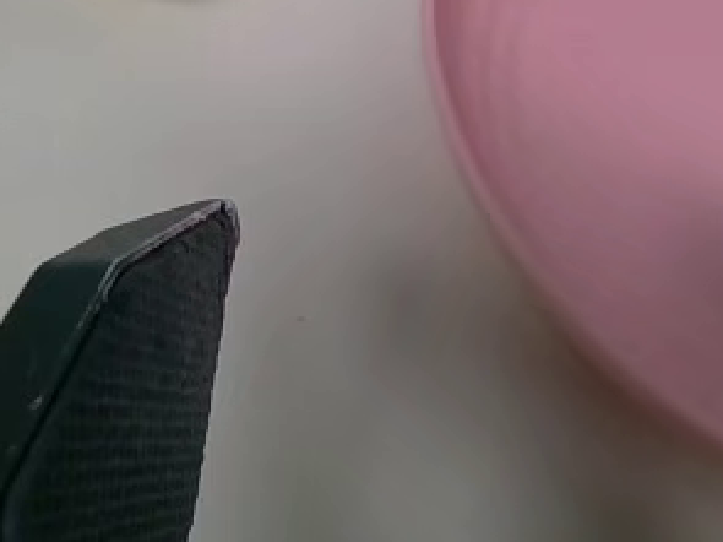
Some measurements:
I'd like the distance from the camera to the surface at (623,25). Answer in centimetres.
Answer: About 20.3 cm.
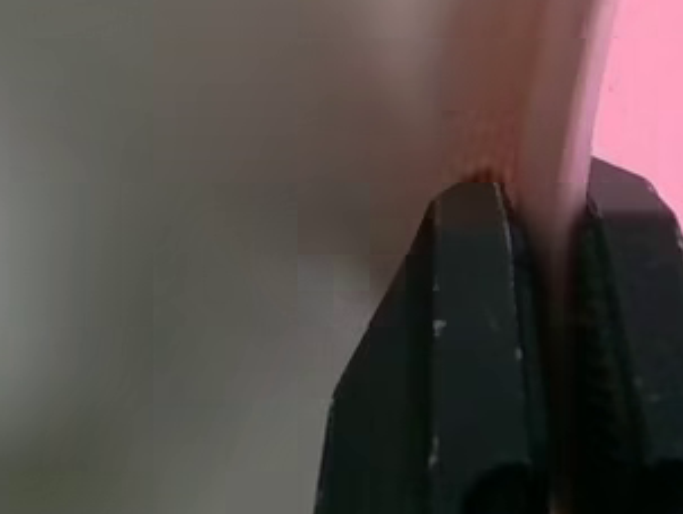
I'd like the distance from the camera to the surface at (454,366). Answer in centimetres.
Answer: About 6.5 cm.
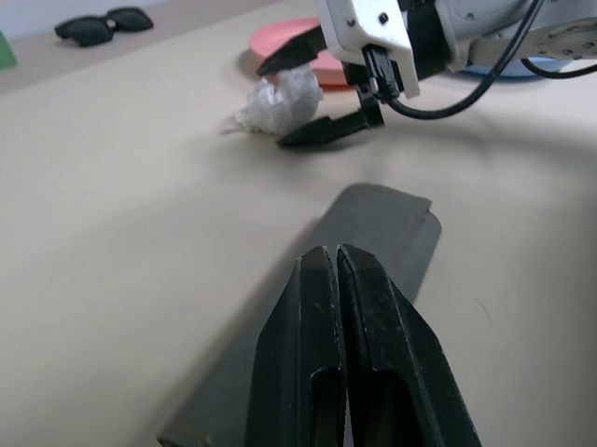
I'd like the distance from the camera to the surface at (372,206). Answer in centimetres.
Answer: About 19.3 cm.
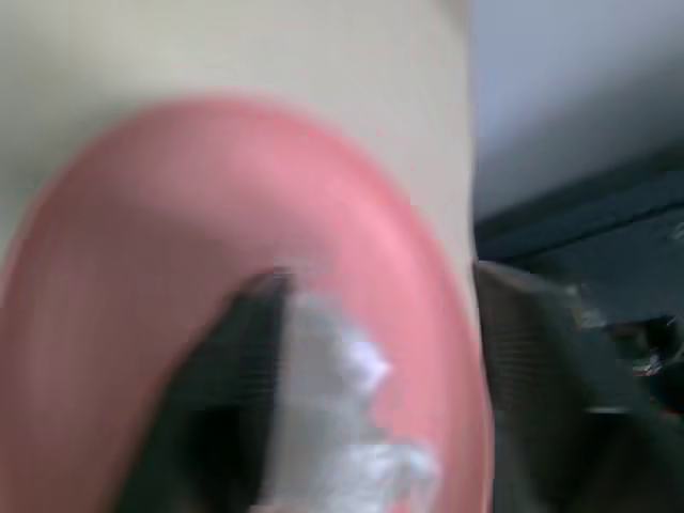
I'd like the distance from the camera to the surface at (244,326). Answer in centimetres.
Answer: About 7.3 cm.
